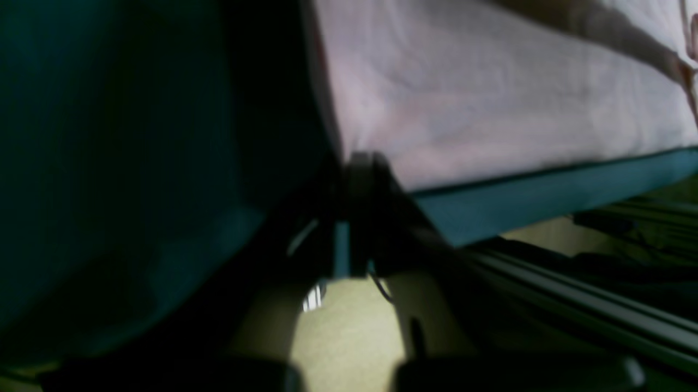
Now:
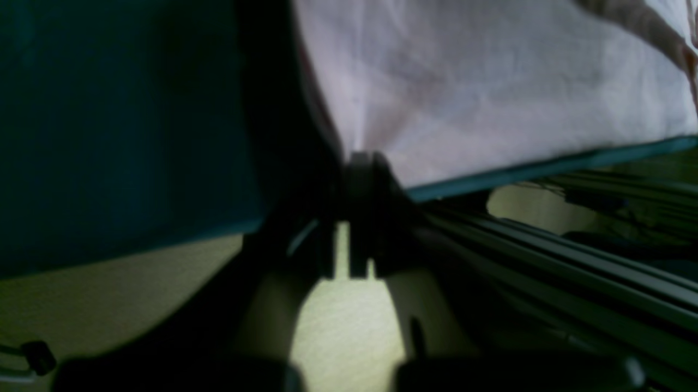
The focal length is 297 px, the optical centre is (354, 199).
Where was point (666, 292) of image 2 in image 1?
[656, 336]
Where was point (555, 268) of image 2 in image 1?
[551, 312]
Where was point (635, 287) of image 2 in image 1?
[626, 332]
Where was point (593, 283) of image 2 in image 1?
[587, 328]
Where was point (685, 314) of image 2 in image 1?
[674, 360]
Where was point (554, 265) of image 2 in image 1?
[549, 309]
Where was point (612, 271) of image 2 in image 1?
[604, 315]
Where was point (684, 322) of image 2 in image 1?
[673, 368]
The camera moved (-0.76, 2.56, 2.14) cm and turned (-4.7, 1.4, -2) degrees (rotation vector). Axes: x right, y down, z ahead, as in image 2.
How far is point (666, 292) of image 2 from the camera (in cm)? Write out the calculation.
Match in image 1: (656, 336)
Lens distortion: too large to triangulate
Estimated depth ≈ 21.1 cm
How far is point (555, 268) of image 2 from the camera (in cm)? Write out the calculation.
Match in image 1: (551, 312)
Lens distortion: small
Without the rotation = (551, 312) rotated by (4.7, -1.4, 2) degrees = (532, 290)
Shift in x = 532 - 555 = -23 px
Pixels from centre = 532 - 354 = 178 px
Depth = (focal length * move right - pixels from centre * move ahead) / shift = (297 * (-0.76) - 178 * 2.14) / (-23) = (-225.72 - 380.92) / (-23) = -606.64 / (-23) = 26.4 cm
